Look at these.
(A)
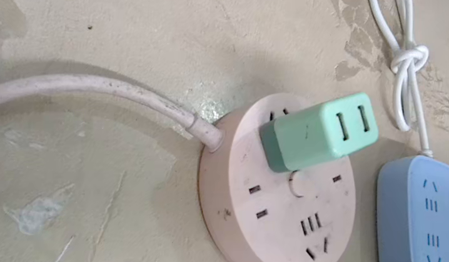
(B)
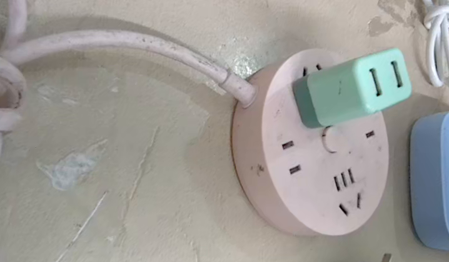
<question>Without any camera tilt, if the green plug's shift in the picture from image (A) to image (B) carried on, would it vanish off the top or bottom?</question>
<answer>top</answer>
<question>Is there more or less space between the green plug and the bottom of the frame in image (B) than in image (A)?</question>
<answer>more</answer>
